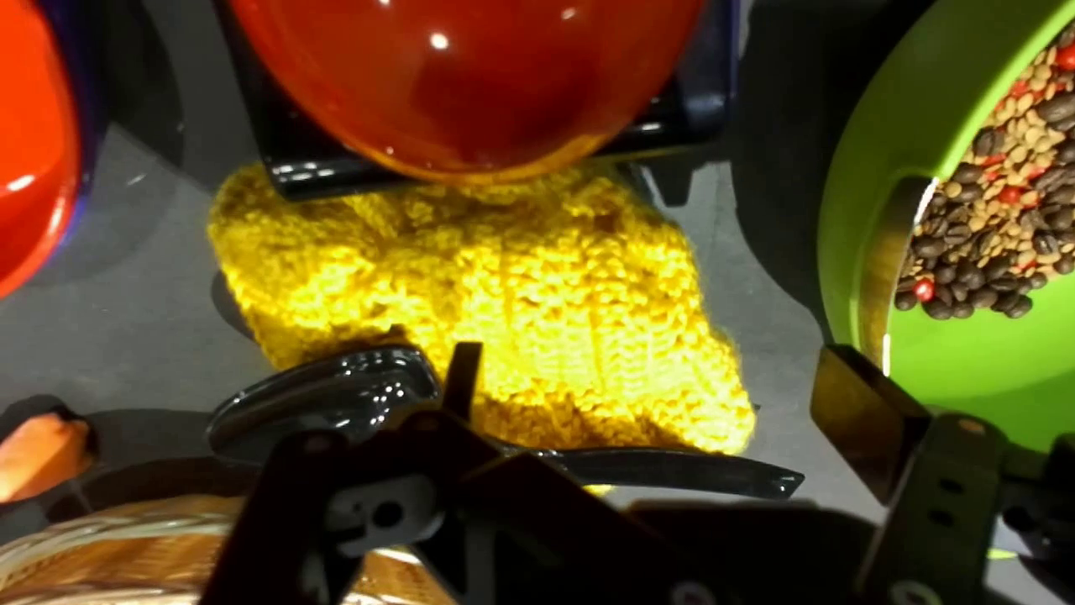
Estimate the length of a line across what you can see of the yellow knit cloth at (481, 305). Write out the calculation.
Real size ≈ 15.4 cm
Edge pixels: (236, 299), (704, 312)
Size in the image = sqrt((704 - 236)^2 + (312 - 299)^2) = 468 px
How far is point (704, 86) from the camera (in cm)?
13.5
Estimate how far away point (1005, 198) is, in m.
0.235
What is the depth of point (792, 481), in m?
0.263
